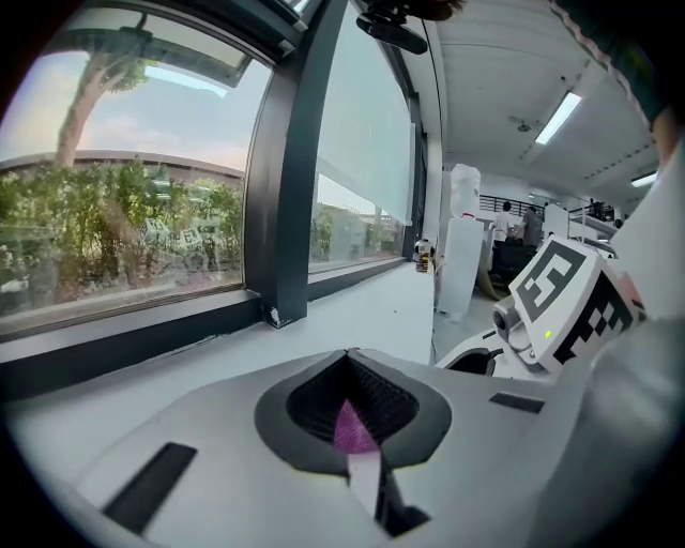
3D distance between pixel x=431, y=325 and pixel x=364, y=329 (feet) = 0.5
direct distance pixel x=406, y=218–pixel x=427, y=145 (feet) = 5.8
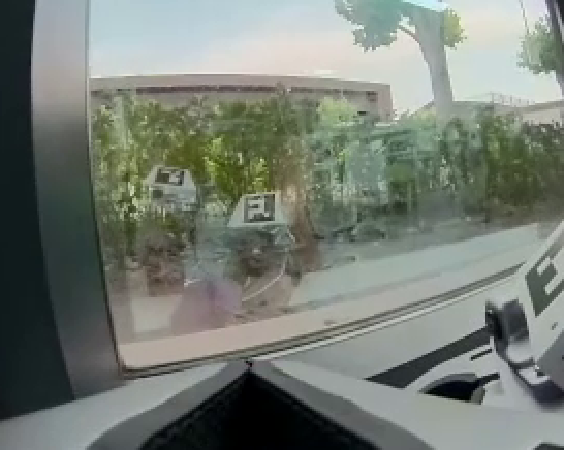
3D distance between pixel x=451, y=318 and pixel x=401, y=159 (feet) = 0.6
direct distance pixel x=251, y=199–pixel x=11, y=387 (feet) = 0.8
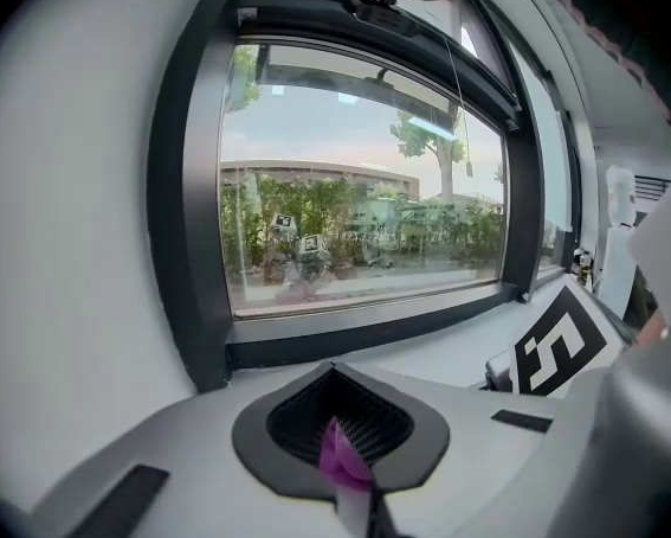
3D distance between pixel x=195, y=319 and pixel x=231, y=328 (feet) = 0.4
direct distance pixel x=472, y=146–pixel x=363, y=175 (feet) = 1.3
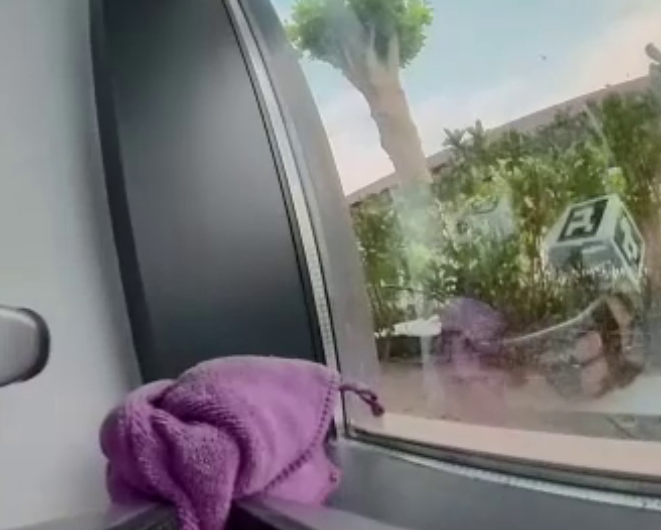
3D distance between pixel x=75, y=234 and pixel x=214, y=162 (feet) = 0.3
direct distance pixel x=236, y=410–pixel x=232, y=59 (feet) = 0.8
